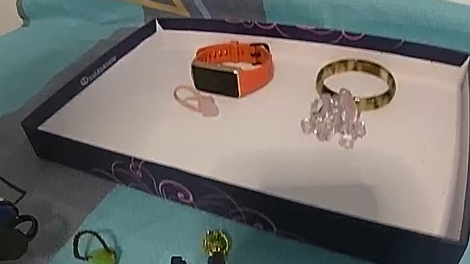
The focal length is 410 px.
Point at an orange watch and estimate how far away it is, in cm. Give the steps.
Pixel: (215, 74)
Endpoints: (191, 69), (273, 69)
Apparent size = 273 - 191 = 82 px
Physical size ≈ 6.4 cm
Distance from the camera = focal length · physical size / apparent size = 410 · 6.4 / 82 = 32.0 cm
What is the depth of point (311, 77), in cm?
31.2
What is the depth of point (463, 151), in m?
0.217
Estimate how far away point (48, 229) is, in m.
0.248
